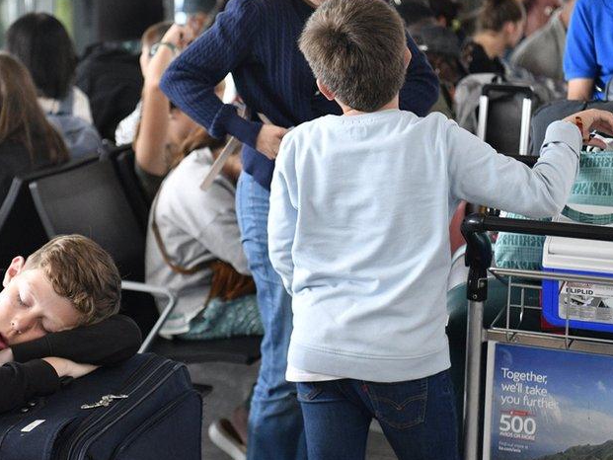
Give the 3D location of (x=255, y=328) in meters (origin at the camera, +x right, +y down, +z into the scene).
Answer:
(-0.15, 0.30, 3.58)

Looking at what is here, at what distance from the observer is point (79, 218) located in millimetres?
3626

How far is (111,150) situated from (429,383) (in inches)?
75.1

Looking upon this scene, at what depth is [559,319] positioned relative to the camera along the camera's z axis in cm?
242

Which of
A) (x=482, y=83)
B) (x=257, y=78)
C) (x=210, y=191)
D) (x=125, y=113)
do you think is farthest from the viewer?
(x=125, y=113)

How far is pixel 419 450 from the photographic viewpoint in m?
2.37

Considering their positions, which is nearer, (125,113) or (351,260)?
(351,260)

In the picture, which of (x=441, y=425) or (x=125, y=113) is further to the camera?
(x=125, y=113)

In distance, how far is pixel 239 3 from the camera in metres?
2.90

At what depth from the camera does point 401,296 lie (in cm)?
228

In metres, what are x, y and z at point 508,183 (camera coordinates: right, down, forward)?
(0.38, -0.09, 2.23)

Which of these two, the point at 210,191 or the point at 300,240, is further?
the point at 210,191

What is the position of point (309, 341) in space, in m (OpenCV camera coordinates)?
(0.01, 0.22, 2.35)

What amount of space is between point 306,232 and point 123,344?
428 millimetres

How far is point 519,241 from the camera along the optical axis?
96.6 inches

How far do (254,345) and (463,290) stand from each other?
93cm

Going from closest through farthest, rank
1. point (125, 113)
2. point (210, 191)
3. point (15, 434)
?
1. point (15, 434)
2. point (210, 191)
3. point (125, 113)

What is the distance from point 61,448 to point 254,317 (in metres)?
1.56

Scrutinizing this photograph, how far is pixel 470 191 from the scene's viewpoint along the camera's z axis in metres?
2.29

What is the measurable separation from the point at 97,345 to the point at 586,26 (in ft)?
6.14

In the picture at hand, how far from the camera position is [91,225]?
3681 mm

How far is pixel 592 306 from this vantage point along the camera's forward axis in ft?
7.78

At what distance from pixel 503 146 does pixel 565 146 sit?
2.07m
